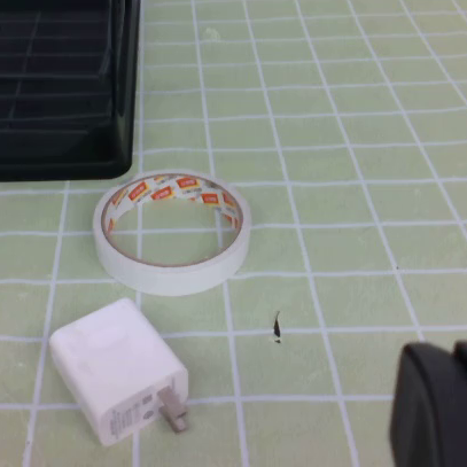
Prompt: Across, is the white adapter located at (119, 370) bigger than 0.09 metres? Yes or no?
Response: No

